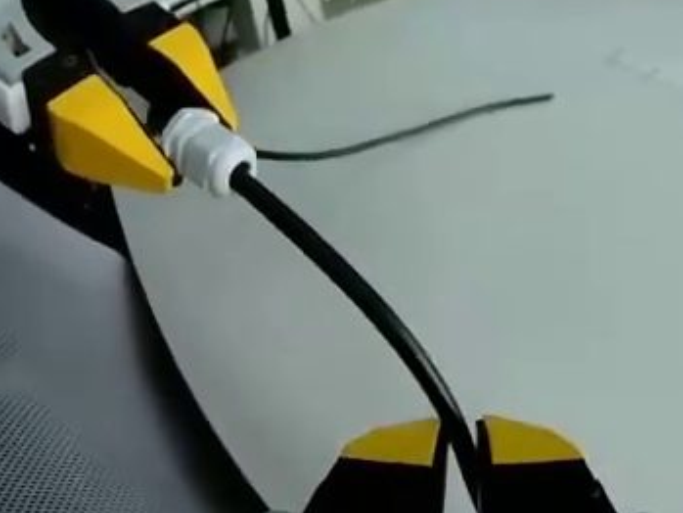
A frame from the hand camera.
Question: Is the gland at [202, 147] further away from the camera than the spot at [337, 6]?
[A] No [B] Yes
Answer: [A]

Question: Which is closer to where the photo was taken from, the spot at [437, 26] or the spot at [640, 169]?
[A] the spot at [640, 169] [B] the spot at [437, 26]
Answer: [A]

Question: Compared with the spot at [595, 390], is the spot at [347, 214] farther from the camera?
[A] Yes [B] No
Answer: [A]

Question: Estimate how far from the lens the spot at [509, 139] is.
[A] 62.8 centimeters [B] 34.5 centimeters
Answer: [B]

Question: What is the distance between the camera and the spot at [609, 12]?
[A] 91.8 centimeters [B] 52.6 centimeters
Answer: [B]

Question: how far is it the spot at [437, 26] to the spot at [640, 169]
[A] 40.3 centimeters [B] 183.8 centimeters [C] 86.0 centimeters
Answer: [A]

